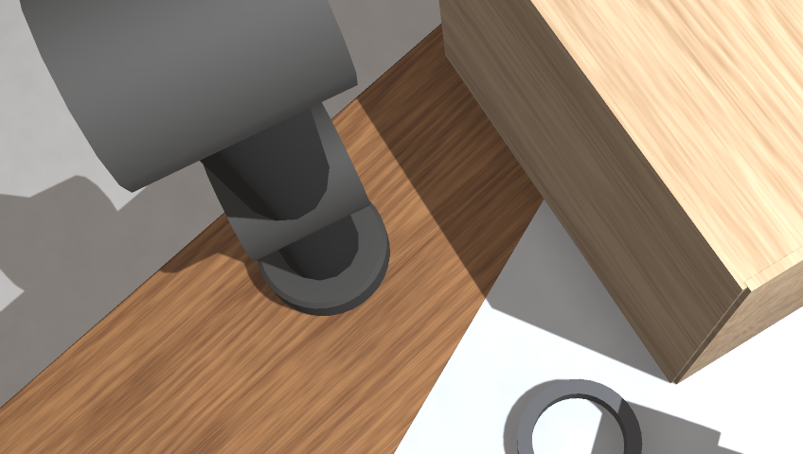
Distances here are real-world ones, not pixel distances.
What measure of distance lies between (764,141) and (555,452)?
36.0cm

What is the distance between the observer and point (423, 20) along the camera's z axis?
5.757 feet

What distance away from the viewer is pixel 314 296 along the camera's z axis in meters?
0.953

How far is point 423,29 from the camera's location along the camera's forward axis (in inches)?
68.88

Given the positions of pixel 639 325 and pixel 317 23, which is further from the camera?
pixel 639 325

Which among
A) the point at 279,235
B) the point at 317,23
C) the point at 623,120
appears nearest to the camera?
the point at 317,23

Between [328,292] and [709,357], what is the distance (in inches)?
12.45

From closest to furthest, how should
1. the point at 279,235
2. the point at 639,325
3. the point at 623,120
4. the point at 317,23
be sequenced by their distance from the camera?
the point at 317,23 → the point at 623,120 → the point at 279,235 → the point at 639,325

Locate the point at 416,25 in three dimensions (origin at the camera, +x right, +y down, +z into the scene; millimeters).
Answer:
(23, -316, 1753)

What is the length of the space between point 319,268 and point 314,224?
0.128m

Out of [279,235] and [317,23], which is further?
[279,235]

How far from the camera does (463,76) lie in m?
1.027

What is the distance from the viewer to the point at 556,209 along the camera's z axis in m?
0.975

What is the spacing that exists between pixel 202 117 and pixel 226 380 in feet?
2.006

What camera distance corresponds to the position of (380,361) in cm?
96.6

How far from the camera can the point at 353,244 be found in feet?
3.087

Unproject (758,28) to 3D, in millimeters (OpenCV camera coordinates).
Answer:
(222, -123, 697)

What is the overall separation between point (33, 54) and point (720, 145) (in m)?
1.388

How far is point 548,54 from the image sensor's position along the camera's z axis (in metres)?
0.745

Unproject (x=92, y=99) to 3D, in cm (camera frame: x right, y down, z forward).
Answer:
(-10.4, -4.3, 37.6)

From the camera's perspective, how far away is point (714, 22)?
70.1 centimetres

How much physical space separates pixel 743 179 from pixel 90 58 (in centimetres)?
42.6
